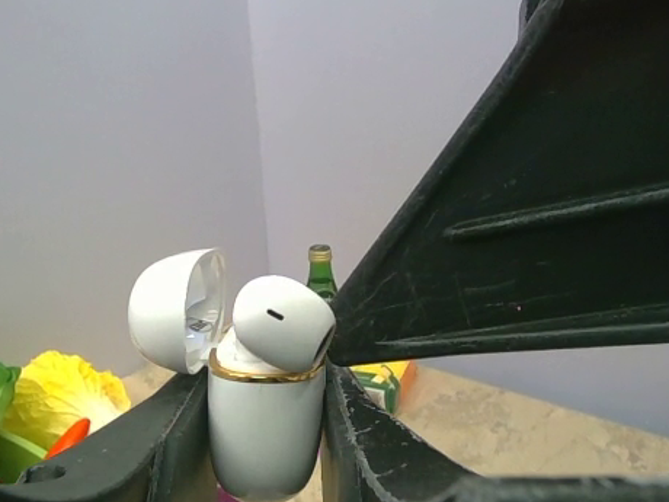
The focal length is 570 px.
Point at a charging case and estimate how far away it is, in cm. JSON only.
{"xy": [266, 411], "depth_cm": 9.9}
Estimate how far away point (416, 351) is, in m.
0.115
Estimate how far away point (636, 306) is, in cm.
10.2
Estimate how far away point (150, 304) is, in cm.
10.0
